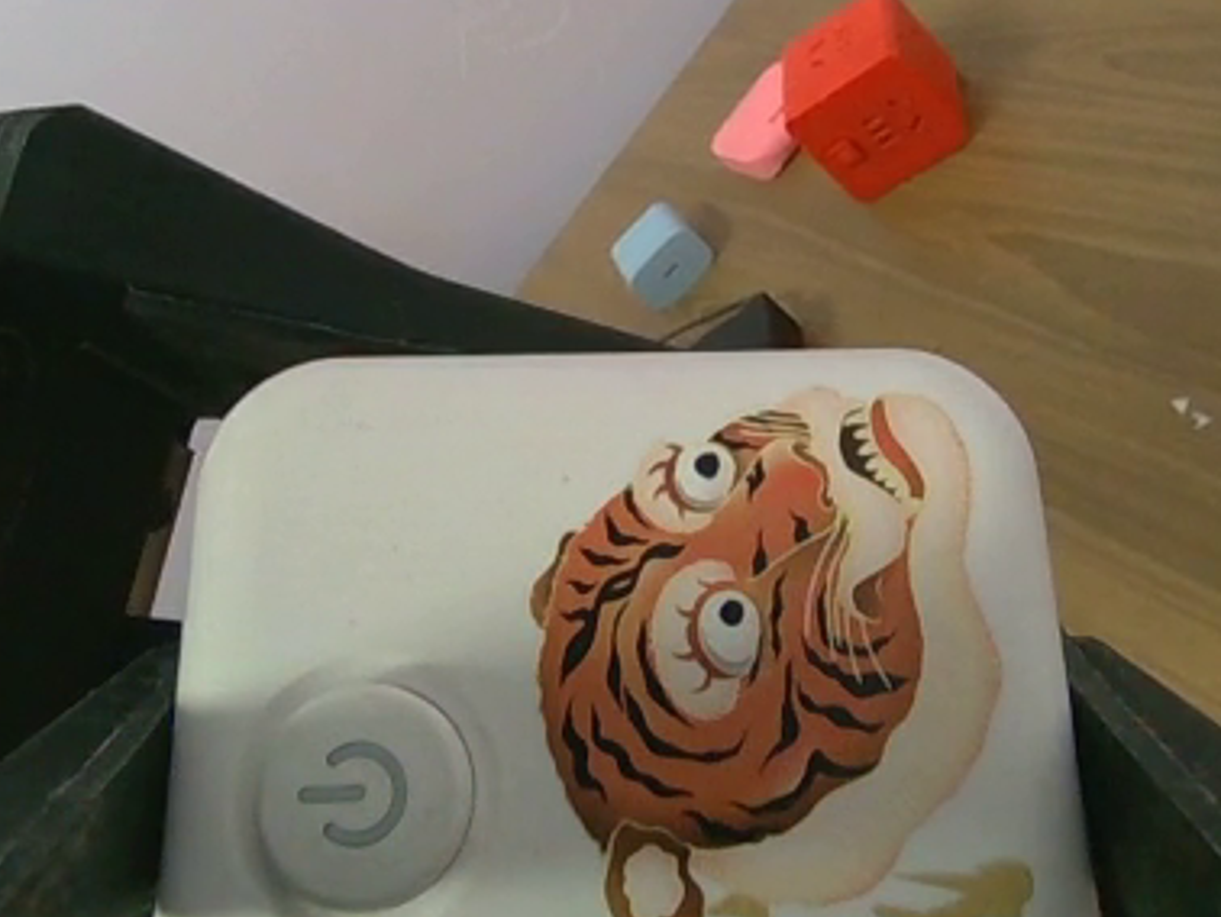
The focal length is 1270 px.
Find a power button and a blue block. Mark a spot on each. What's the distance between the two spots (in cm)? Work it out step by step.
Power button: at (366, 805), depth ≈ 7.3 cm
Blue block: at (660, 256), depth ≈ 62.7 cm
Offset in the image plane ≈ 5.3 cm
Depth offset = 62.7 - 7.3 = 55.4 cm
Total distance = sqrt(offset in the image plane^2 + depth offset^2) = sqrt(5.3^2 + 55.4^2) = 55.7 cm
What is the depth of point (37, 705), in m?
0.136
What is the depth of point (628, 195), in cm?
75.0
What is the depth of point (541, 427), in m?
0.083
